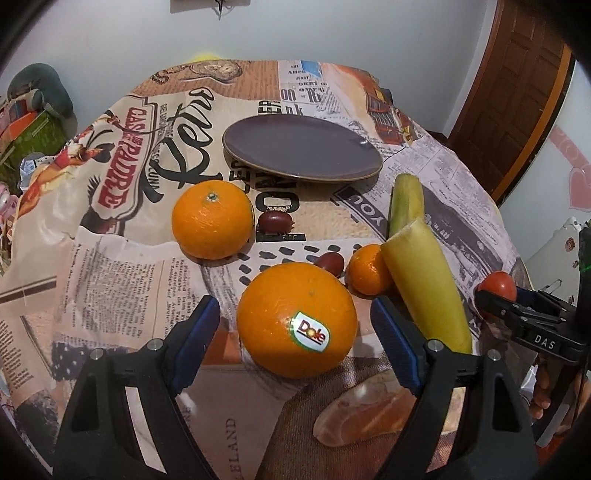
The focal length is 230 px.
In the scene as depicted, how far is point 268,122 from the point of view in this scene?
0.293 metres

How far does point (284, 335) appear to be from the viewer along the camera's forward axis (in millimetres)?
94

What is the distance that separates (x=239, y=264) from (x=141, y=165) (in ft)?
0.635

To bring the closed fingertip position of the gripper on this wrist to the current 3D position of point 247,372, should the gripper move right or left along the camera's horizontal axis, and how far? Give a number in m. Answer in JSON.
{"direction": "left", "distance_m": 0.029}

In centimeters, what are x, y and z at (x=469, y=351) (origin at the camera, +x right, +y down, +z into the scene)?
(11.7, 7.7, 10.5)

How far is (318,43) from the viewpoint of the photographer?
37.10 inches

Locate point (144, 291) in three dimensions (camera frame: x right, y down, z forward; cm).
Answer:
(-11.2, 4.0, 13.7)

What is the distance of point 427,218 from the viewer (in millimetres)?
231

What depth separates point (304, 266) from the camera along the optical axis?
0.119 meters

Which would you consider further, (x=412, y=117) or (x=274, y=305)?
(x=412, y=117)

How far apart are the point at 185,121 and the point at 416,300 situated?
343 millimetres

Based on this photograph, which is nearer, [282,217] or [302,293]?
[302,293]

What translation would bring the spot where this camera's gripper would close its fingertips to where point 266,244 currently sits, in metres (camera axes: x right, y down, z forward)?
(-0.024, -0.030, 0.049)

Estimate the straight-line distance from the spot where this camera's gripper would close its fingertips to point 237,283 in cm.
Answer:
4.7

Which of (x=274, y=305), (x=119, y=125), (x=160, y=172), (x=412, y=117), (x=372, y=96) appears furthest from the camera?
(x=412, y=117)

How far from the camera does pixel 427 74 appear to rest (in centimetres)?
118.7

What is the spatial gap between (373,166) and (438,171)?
14.7 centimetres

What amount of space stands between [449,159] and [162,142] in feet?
1.501

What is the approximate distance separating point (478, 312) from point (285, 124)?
1.113 ft

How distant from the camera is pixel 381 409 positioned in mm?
91

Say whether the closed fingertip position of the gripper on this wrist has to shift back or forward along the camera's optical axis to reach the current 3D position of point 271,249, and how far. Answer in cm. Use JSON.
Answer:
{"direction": "forward", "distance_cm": 4.7}

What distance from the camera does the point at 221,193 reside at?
6.01 inches

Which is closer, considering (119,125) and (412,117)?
(119,125)

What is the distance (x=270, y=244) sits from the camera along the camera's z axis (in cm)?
18.0

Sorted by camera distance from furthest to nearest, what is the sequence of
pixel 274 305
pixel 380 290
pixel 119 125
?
1. pixel 119 125
2. pixel 380 290
3. pixel 274 305

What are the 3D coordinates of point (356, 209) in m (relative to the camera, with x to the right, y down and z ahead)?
(0.058, -0.027, 0.214)

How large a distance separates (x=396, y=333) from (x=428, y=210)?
21.2 centimetres
